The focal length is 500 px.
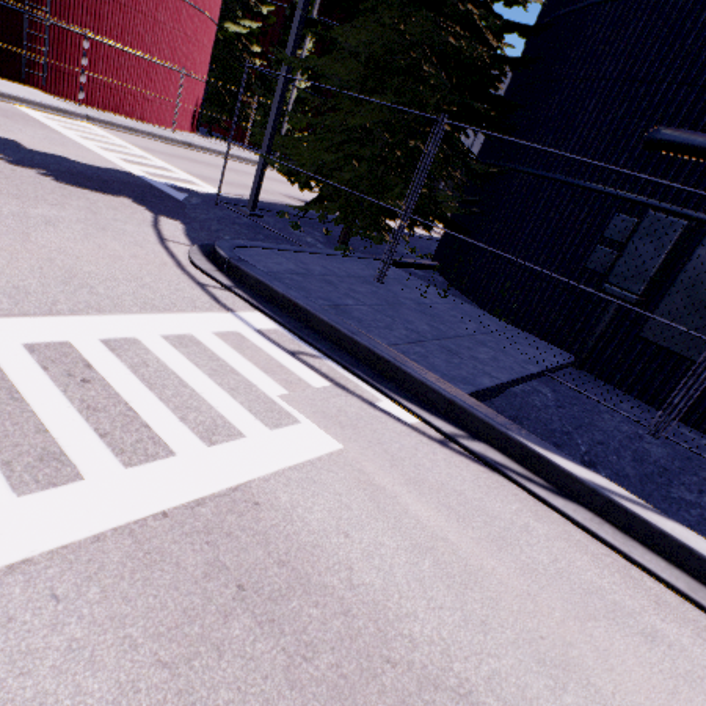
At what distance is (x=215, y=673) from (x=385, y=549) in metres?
1.57

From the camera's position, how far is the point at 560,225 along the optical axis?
35.5 ft

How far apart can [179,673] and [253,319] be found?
5036 mm

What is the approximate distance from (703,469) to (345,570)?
624 centimetres

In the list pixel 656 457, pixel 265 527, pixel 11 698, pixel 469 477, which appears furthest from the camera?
pixel 656 457

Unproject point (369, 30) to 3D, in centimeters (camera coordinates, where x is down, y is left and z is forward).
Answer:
(-676, -25, 1160)

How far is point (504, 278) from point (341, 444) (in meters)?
8.32

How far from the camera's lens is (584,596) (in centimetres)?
387

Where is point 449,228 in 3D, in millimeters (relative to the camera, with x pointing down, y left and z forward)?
(-3105, -2378, 13685)

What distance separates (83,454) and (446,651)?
2659 mm

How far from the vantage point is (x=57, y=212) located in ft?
26.3

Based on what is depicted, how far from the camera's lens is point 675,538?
4.72m

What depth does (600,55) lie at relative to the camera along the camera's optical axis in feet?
35.6

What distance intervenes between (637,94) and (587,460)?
7.03 m

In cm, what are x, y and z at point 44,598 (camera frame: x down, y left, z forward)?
(121, 152, 221)

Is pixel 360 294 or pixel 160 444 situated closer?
pixel 160 444

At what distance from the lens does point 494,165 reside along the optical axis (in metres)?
13.3

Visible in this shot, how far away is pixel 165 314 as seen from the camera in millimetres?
5862

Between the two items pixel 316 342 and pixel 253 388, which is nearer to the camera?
pixel 253 388

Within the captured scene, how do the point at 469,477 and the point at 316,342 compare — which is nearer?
the point at 469,477

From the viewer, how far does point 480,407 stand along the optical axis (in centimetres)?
592

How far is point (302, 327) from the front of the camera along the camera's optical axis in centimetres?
693

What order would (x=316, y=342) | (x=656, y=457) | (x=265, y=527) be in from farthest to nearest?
(x=656, y=457) > (x=316, y=342) > (x=265, y=527)
